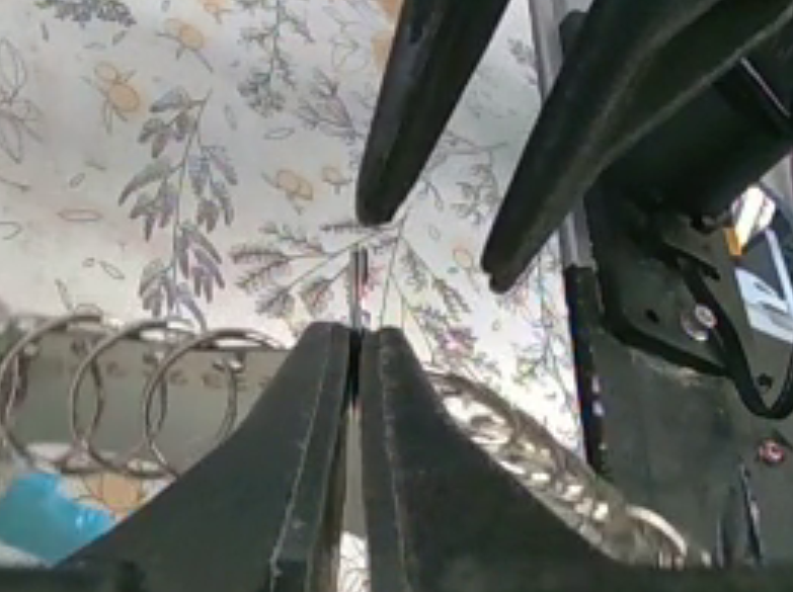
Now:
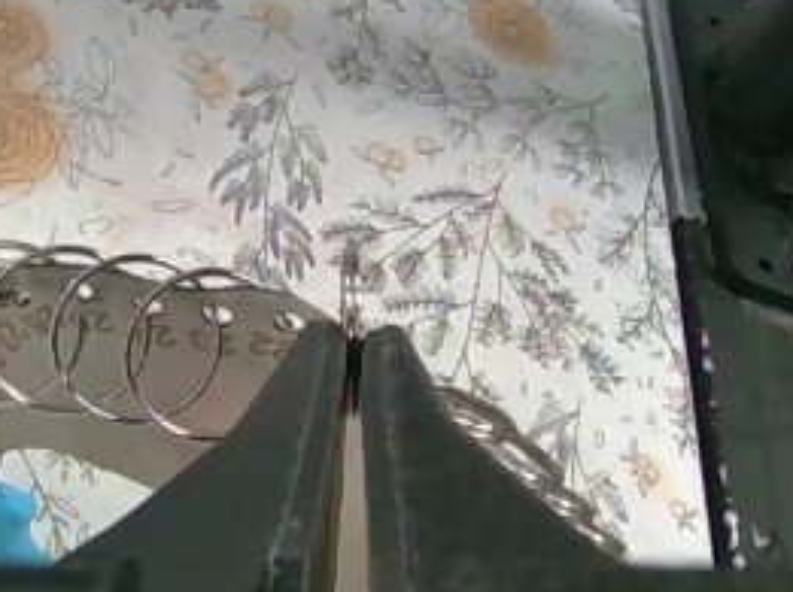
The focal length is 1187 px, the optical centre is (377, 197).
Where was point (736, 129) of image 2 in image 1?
[626, 183]
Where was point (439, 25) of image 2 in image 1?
[347, 60]
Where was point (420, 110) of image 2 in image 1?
[328, 141]
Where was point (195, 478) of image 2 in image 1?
on the gripper
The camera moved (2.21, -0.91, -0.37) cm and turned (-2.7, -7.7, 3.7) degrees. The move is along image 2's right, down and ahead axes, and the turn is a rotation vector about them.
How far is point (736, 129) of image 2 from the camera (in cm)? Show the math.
In image 1: (626, 183)
Lens distortion: small
Without the rotation = (626, 183) rotated by (2.7, 7.7, -3.7) degrees = (796, 103)
Parallax in x = 796 - 736 = 60 px
Pixels from centre = 796 - 377 = 419 px
Depth = (focal length · move right - pixels from centre · move ahead) / parallax = (1187 · 2.21 - 419 · (-0.37)) / 60 = (2623.27 - (-155.03)) / 60 = 2778.3 / 60 = 46.3 cm
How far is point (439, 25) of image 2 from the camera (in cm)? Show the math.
In image 1: (347, 60)
Lens distortion: small
Without the rotation = (347, 60) rotated by (2.7, 7.7, -3.7) degrees = (497, -1)
Parallax in x = 497 - 439 = 58 px
Pixels from centre = 497 - 377 = 120 px
Depth = (focal length · move right - pixels from centre · move ahead) / parallax = (1187 · 2.21 - 120 · (-0.37)) / 58 = (2623.27 - (-44.4)) / 58 = 2667.67 / 58 = 46.0 cm
